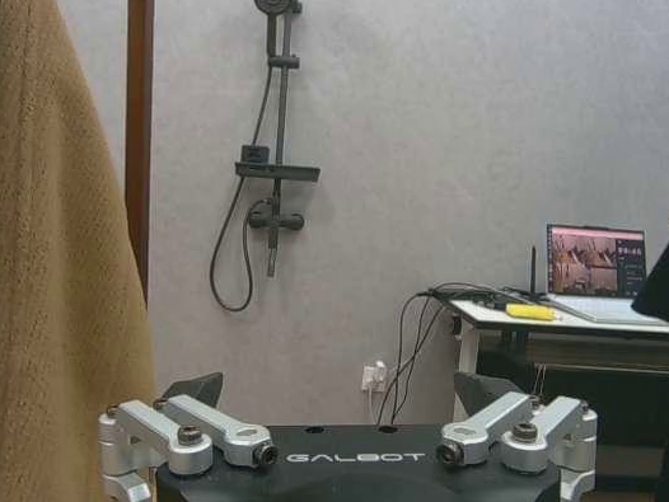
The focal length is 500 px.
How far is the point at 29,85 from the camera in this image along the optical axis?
34.4 cm

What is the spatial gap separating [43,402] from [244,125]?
1.493 m

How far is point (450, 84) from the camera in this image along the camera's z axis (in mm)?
1757

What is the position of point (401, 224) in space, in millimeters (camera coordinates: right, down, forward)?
(233, -94, 1788)

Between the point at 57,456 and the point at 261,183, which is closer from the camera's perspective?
the point at 57,456

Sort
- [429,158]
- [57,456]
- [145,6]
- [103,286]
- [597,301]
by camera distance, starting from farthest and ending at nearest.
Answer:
1. [429,158]
2. [597,301]
3. [145,6]
4. [103,286]
5. [57,456]

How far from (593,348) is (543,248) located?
502 mm

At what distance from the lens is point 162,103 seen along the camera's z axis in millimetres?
1674

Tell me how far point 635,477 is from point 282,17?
78.52 inches

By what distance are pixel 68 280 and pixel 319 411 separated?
157.1 cm

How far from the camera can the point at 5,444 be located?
0.311m

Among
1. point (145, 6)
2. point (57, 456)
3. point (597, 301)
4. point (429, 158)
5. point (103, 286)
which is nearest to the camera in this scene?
point (57, 456)

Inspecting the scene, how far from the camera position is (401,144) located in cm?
176.4

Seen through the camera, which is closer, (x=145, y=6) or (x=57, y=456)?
(x=57, y=456)

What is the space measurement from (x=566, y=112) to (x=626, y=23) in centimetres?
35.6

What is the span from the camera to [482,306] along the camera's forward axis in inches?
57.51

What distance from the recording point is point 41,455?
32.8cm

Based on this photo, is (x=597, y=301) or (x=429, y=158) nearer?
(x=597, y=301)

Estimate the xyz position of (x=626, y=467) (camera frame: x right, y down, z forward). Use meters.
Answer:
(0.993, 0.738, 1.712)

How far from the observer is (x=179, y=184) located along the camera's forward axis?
5.664ft

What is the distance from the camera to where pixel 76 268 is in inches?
14.76

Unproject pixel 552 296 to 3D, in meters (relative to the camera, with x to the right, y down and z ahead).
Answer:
(0.680, 0.143, 1.584)

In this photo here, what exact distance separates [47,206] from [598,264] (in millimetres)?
1658
